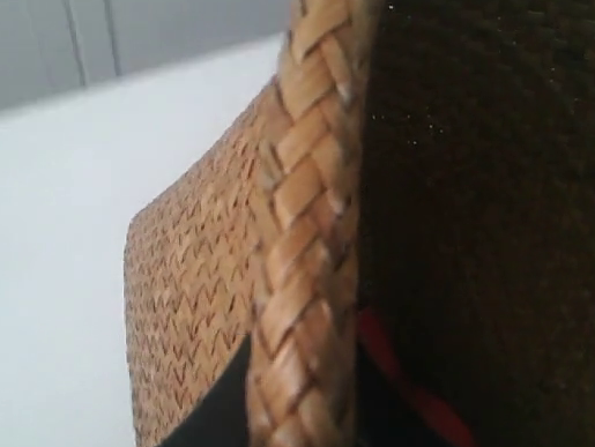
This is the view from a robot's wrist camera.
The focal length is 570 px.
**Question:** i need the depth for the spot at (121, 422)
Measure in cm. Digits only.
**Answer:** 42

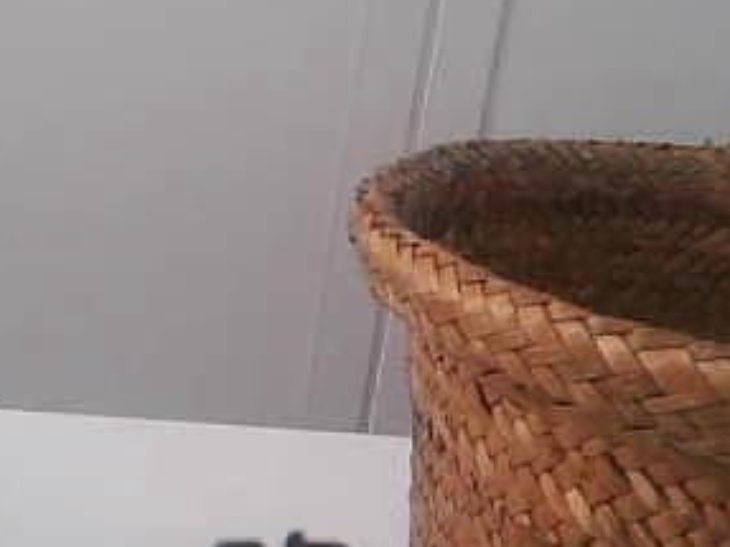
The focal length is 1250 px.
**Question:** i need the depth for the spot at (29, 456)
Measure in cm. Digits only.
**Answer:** 70

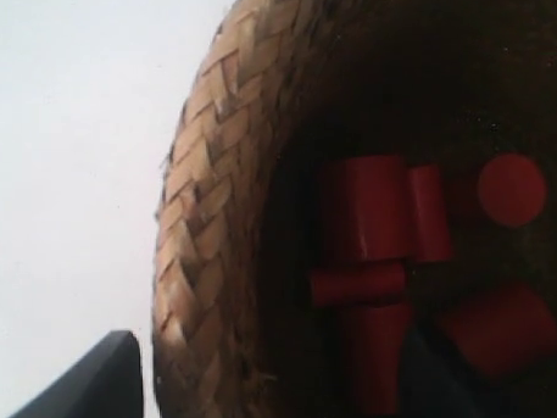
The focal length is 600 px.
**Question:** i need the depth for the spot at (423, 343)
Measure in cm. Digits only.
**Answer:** 11

